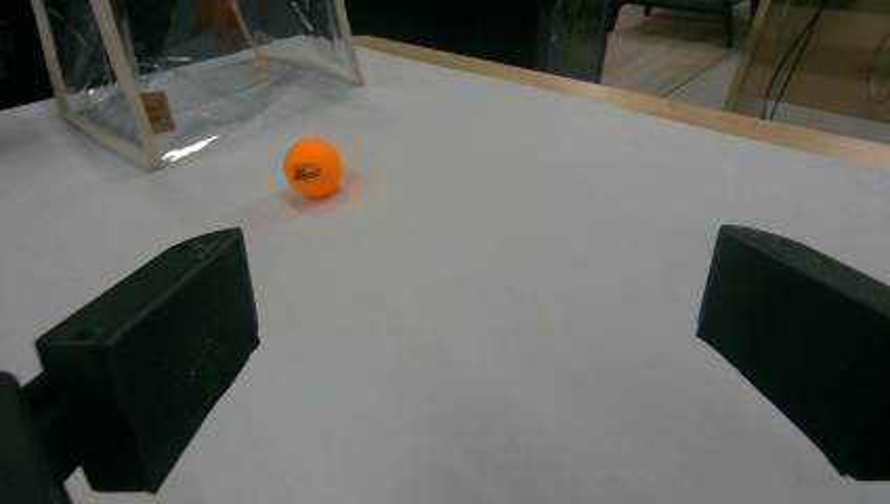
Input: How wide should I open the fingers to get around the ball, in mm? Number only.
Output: 39
